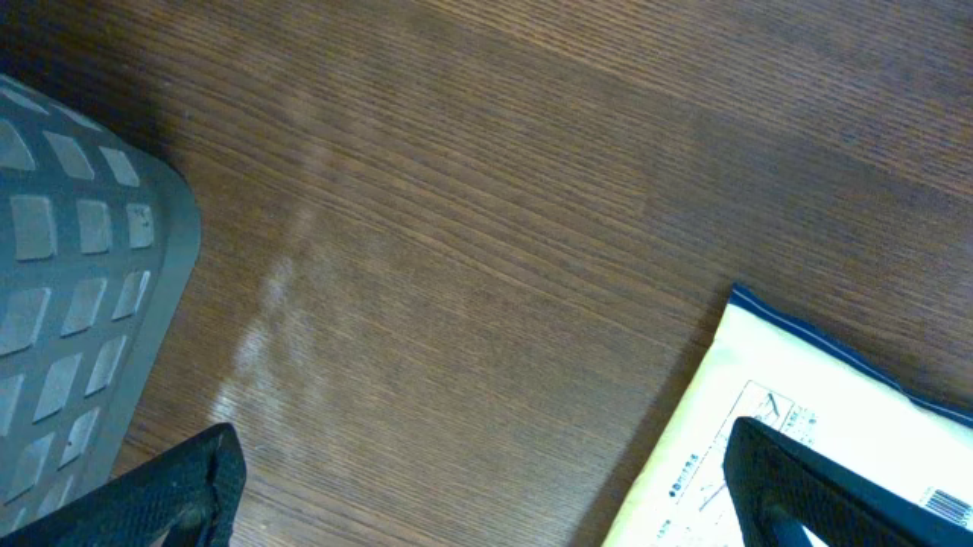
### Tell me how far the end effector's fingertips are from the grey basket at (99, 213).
approximately 17.1 cm

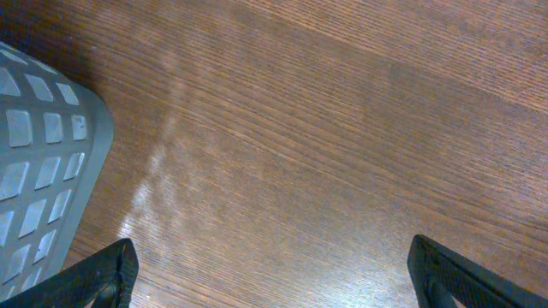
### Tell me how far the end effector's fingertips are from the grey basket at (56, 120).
approximately 17.1 cm

